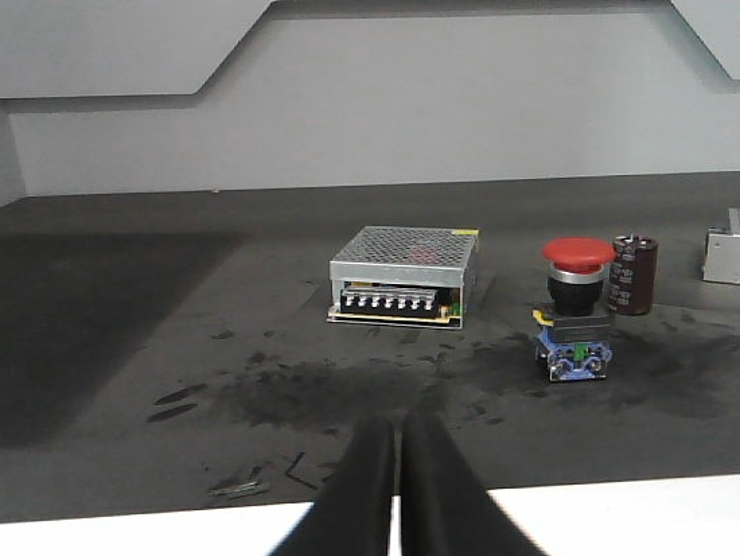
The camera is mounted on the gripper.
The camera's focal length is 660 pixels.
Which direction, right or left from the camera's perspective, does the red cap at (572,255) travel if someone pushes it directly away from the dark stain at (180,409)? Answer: Right
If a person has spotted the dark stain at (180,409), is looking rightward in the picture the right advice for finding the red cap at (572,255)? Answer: Yes
